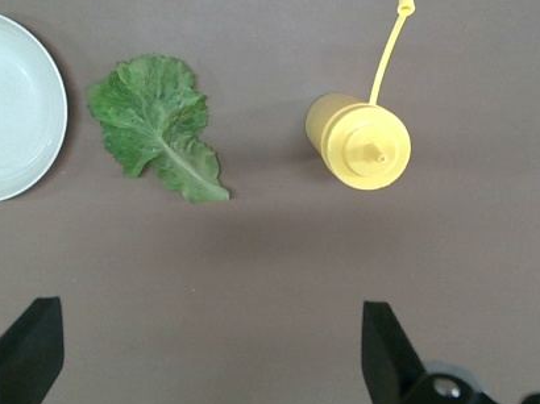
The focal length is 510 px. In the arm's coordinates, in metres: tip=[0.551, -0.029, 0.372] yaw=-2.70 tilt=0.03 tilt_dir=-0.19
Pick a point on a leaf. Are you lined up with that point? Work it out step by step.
Leaf: at (157, 128)
Going straight down, the gripper lands at: (246, 150)
Error right in the picture ≈ -0.089 m
Error up in the picture ≈ 0.025 m
Picture right, in the arm's axes = (cos(yaw), sin(yaw)) = (cos(-2.70), sin(-2.70)) = (-0.904, -0.427)
Picture up, in the arm's axes = (-sin(yaw), cos(yaw)) = (0.427, -0.904)
Move = error right * picture right + error up * picture up = -0.089 * (-0.904, -0.427) + 0.025 * (0.427, -0.904) = (0.091, 0.015) m
Target = tip + move = (0.551, -0.029) + (0.091, 0.015) = (0.642, -0.014) m
Length of the move = sqrt(0.091^2 + 0.015^2) = 0.092 m
Lined up (within 0.02 m)? 0.092 >= 0.02, so no
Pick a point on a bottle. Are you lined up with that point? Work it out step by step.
Bottle: at (356, 144)
Going straight down, the gripper lands at: (246, 150)
Error right in the picture ≈ 0.083 m
Error up in the picture ≈ 0.028 m
Picture right, in the arm's axes = (cos(yaw), sin(yaw)) = (cos(-2.70), sin(-2.70)) = (-0.904, -0.427)
Picture up, in the arm's axes = (-sin(yaw), cos(yaw)) = (0.427, -0.904)
Move = error right * picture right + error up * picture up = 0.083 * (-0.904, -0.427) + 0.028 * (0.427, -0.904) = (-0.063, -0.061) m
Target = tip + move = (0.551, -0.029) + (-0.063, -0.061) = (0.488, -0.090) m
Length of the move = sqrt((-0.063)^2 + (-0.061)^2) = 0.088 m
Lined up (within 0.02 m)? 0.088 >= 0.02, so no
